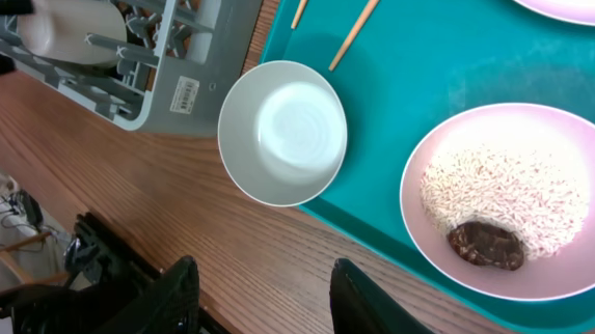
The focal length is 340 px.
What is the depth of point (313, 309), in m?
0.324
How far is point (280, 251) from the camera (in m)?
0.339
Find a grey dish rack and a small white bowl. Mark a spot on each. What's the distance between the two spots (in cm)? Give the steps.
Grey dish rack: pixel (188, 6), depth ≈ 27.2 cm
Small white bowl: pixel (282, 121), depth ≈ 32.2 cm
Difference across the image ≈ 12.0 cm
Depth difference = 32.2 − 27.2 = 5.0 cm
Straight-line distance = √(difference across the image² + depth difference²) = √(12.0² + 5.0²) = 13.0 cm
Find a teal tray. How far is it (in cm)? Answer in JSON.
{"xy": [454, 51], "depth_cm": 25.1}
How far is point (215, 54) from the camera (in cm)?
31.1
